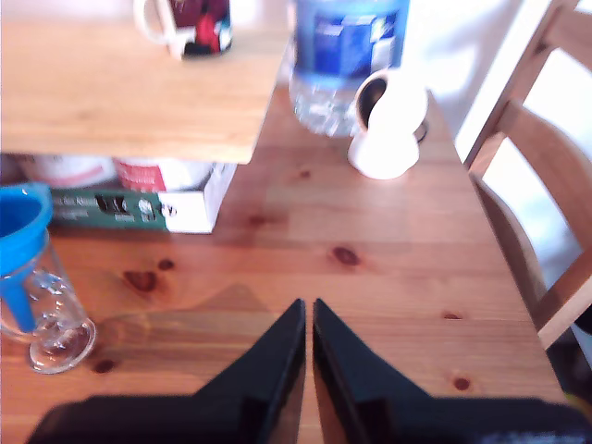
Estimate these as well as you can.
Which is farther out, the spot at (266,396) or the spot at (43,280)?
=> The spot at (43,280) is further away.
Need depth of the spot at (228,25) from the camera. Use centimetres.
=> 45.0 cm or so.
camera-to-spot at (574,115) minus camera-to-spot at (435,309) (centimetres)?
=> The spot at (574,115) is farther by 28.8 cm.
Camera distance of the spot at (67,304) (centimetres)?
=> That's 31.5 cm.
What distance separates the spot at (104,125) from the camera (centimetres)?
=> The spot at (104,125) sits about 35.5 cm away.
how far is it the spot at (435,309) to the spot at (43,280)
Use centimetres.
=> About 31.5 cm apart.
